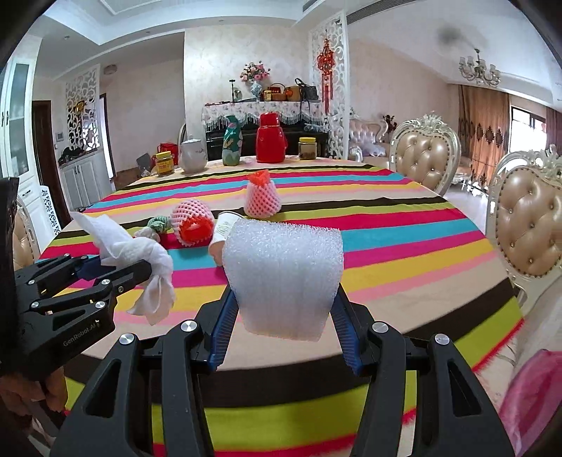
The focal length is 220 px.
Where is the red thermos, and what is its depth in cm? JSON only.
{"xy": [269, 139], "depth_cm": 91.1}
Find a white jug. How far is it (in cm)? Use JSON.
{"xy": [192, 156], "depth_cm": 82.7}
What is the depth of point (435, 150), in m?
0.953
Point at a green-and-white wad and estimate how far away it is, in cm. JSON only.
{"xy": [155, 227], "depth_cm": 35.4}
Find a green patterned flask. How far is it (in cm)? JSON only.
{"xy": [232, 142], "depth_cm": 89.6}
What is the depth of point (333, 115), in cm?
241.5
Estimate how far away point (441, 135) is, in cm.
90.6
